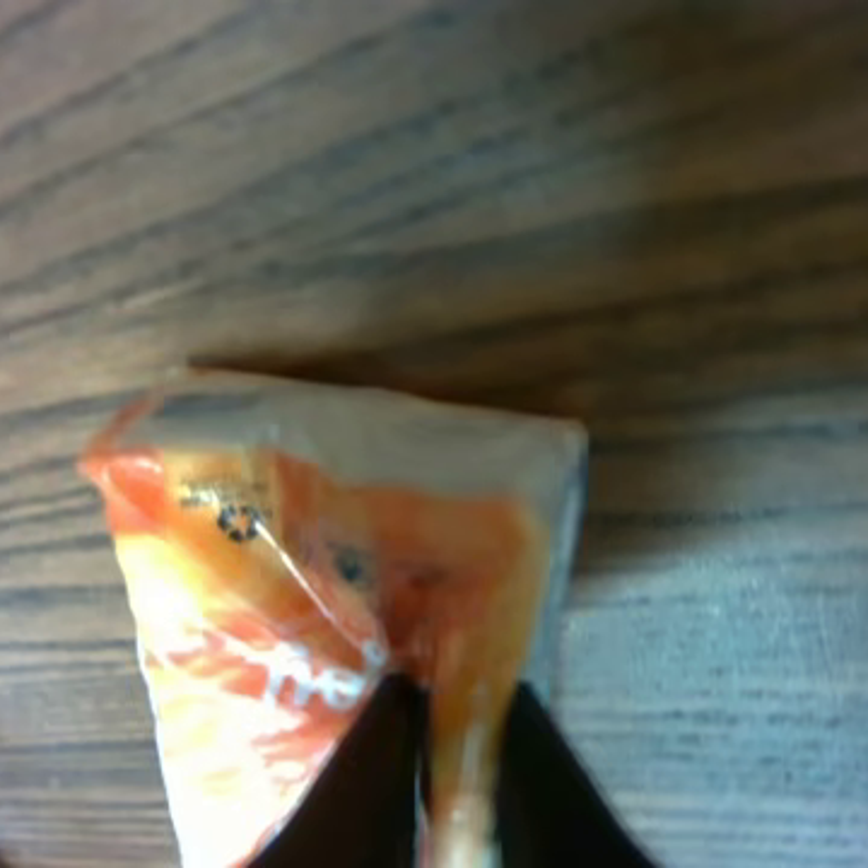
What would it take, sideways and vertically, for the arm to point at the orange plastic-wrapped packet seen at (341, 519)?
=> Left 14 millimetres / up 25 millimetres.
From the fingertips, how far forward (along the gripper axis) is the orange plastic-wrapped packet seen at (341, 519)?
=> About 5 millimetres.
